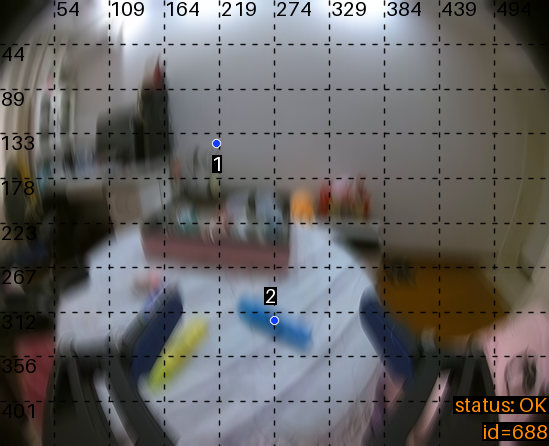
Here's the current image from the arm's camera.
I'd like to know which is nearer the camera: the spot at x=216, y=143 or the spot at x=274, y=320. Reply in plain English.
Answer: It's the spot at x=274, y=320.
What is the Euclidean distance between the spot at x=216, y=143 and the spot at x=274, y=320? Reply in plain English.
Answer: The distance is about 1.4 metres.
